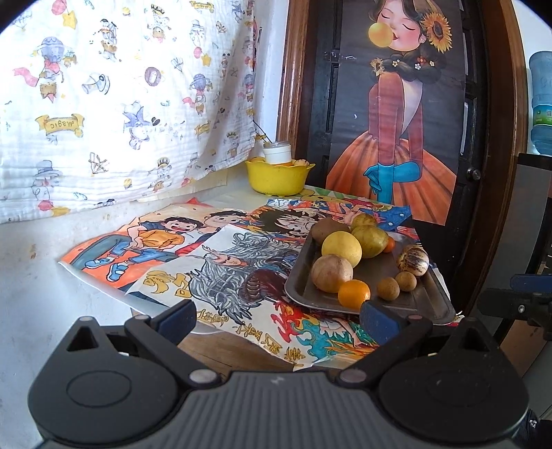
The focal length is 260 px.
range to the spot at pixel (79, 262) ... 0.266 metres.
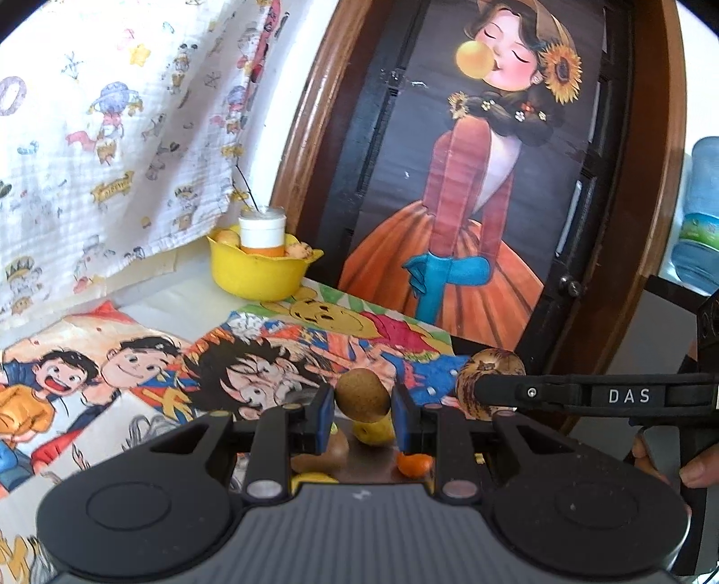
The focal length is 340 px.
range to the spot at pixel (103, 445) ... 0.195 metres.
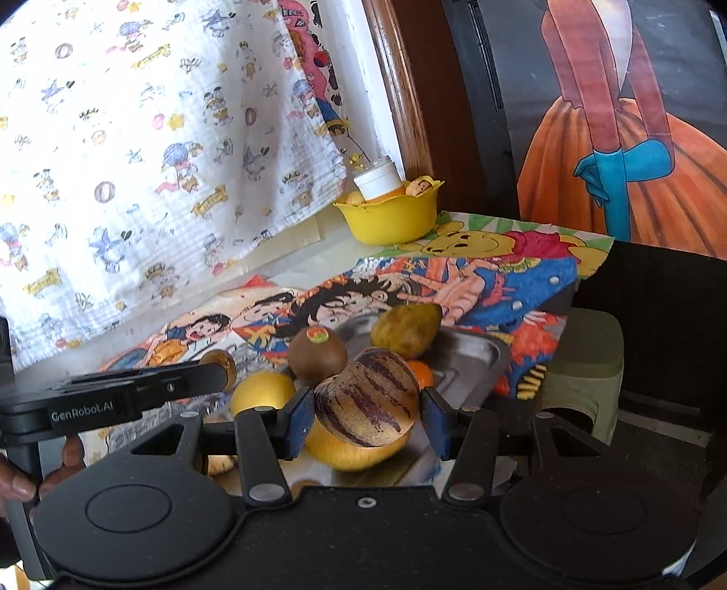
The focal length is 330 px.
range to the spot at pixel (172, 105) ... 0.398 metres.
